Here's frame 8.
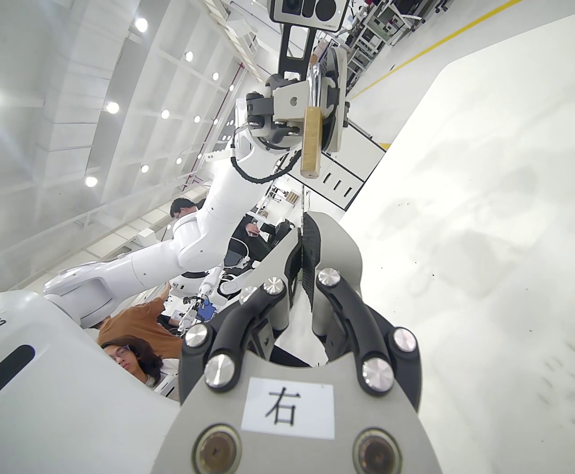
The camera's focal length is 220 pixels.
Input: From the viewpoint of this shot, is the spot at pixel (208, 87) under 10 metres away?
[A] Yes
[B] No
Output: A
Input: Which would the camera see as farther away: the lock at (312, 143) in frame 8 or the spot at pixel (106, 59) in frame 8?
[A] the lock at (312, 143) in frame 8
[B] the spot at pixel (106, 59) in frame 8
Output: B
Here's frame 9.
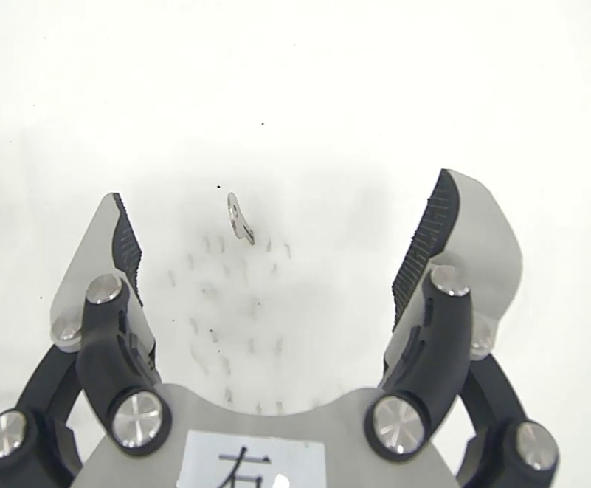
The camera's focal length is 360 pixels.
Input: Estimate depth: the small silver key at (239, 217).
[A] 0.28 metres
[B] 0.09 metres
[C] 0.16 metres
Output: C
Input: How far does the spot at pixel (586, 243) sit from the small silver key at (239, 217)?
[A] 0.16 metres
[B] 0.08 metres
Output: A
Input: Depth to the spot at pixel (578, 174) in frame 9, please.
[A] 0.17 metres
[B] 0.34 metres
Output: A
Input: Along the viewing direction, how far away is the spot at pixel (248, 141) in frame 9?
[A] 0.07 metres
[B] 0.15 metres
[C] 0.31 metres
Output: B
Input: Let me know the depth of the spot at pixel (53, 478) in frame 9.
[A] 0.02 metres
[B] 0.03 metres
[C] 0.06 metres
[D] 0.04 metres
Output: C
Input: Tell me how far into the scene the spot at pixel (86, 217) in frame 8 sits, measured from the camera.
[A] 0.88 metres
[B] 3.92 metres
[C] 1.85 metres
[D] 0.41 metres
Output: B
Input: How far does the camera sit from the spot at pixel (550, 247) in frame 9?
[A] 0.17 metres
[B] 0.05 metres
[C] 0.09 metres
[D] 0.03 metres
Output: A
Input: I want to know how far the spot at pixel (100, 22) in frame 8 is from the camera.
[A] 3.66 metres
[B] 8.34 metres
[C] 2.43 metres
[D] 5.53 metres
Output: C
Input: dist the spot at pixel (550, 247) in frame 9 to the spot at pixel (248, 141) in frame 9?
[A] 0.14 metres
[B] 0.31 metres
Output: A
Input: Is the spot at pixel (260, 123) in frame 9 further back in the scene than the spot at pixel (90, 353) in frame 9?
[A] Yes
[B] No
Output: A
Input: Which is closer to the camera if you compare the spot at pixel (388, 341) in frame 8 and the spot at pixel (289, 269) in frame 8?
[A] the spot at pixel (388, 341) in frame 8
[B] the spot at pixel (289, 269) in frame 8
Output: A
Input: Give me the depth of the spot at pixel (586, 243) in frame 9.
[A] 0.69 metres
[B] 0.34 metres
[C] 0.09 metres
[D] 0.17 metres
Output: D
